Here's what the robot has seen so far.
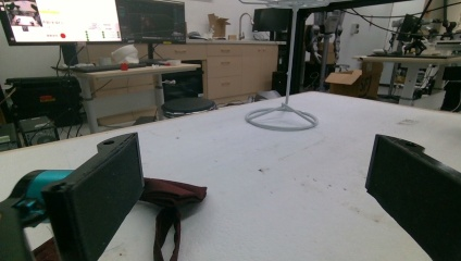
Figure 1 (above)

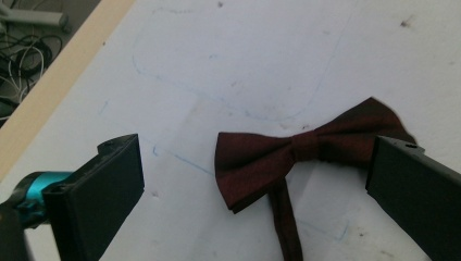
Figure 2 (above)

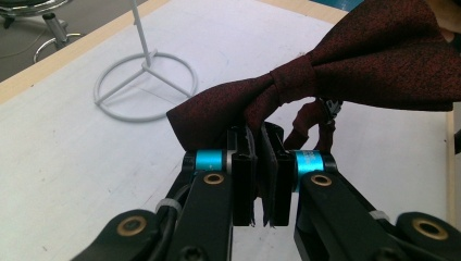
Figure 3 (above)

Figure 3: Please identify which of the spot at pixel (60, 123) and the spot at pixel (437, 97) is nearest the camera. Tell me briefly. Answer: the spot at pixel (437, 97)
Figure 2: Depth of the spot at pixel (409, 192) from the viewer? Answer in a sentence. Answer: The camera is 8 cm from the spot at pixel (409, 192).
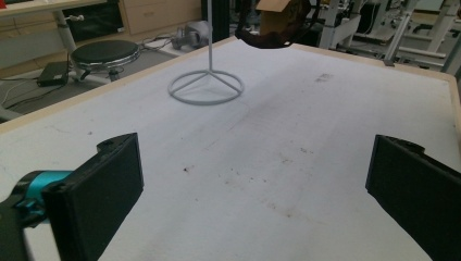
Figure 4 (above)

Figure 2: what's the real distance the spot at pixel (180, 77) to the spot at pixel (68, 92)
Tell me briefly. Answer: Just about 12 cm.
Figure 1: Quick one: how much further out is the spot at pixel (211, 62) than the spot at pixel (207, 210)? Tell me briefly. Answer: Estimated 265 cm.
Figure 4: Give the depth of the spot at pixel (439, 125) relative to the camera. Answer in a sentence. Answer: It's about 35 cm away.
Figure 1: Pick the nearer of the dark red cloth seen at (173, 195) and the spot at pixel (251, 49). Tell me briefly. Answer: Closer: the dark red cloth seen at (173, 195)
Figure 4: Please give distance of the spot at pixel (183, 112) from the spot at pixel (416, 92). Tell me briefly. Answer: Roughly 43 cm in a straight line.
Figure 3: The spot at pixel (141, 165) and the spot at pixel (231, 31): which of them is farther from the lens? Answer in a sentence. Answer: The spot at pixel (231, 31) is the farther one.
